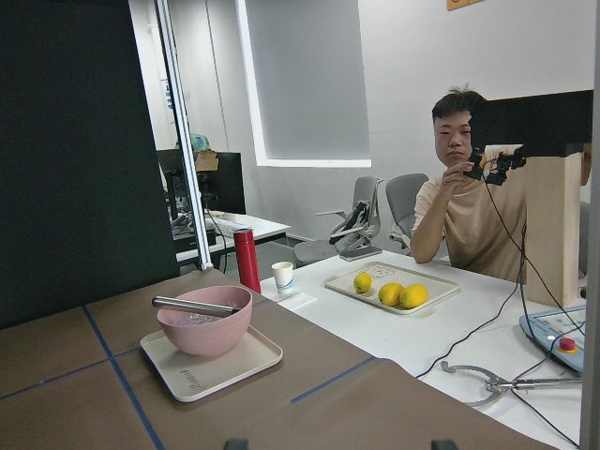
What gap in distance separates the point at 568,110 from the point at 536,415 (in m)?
0.67

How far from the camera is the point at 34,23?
44.97 inches

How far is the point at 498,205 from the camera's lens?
145.5 centimetres

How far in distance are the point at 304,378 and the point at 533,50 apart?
2197mm

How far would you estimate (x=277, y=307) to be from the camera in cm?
108.9

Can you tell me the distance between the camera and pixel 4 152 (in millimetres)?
1135

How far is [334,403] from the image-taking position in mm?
700

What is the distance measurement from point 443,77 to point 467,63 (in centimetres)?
17.1

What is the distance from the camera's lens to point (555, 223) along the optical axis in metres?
1.08

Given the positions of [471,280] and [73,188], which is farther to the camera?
[471,280]

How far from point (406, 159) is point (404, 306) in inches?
78.20

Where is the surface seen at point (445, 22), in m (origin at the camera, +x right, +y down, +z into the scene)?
(0.856, -1.193, 2.563)

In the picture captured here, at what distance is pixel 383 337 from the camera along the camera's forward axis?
1.09 m

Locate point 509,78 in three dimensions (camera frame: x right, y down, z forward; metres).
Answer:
(1.127, -0.787, 2.342)

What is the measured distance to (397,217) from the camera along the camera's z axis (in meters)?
2.60

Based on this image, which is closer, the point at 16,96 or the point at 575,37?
the point at 16,96

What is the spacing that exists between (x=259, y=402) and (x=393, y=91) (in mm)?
2663

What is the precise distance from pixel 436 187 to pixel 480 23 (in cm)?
132.2

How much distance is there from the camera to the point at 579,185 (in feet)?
3.53

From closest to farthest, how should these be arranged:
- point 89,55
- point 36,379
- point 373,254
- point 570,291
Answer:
point 36,379, point 570,291, point 89,55, point 373,254

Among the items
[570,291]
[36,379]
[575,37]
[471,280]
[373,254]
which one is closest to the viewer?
[36,379]

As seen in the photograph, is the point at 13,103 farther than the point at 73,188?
No

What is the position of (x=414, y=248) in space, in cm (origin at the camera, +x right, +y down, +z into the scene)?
(41.0, 9.2, 156.6)
